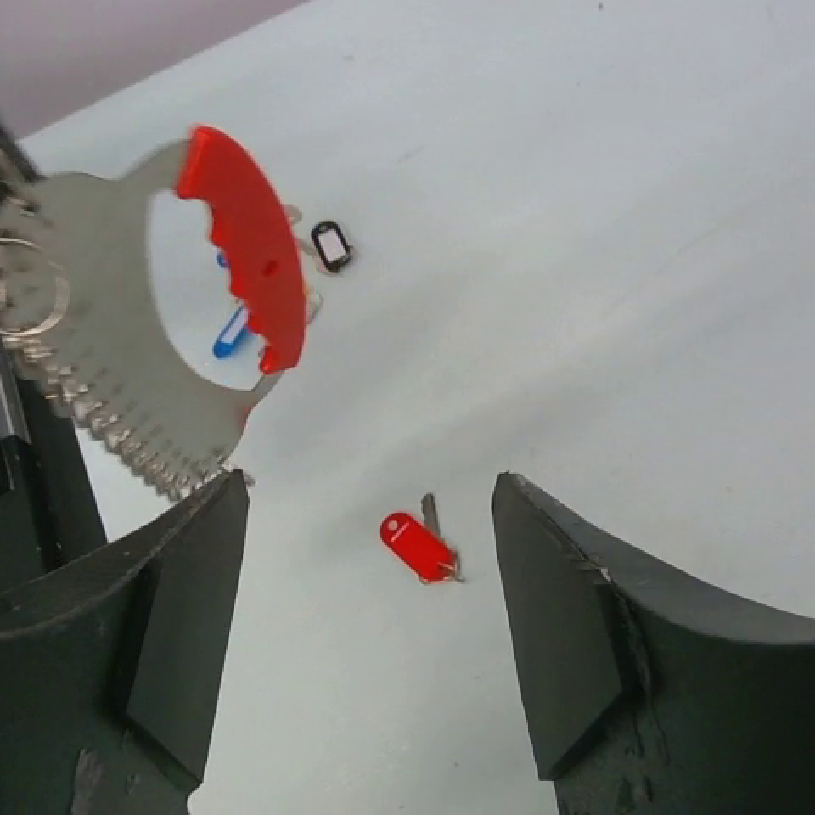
1. If a tool sweeps the grey toothed metal strip seen at (107, 364) rightward in the camera image, does the grey toothed metal strip seen at (107, 364) get closer to the red key seen at (406, 535)?
yes
2. If a cloth is pulled across the picture starting from the left edge, which gets covered first: the red key seen at (406, 535) or the grey toothed metal strip seen at (107, 364)?
the grey toothed metal strip
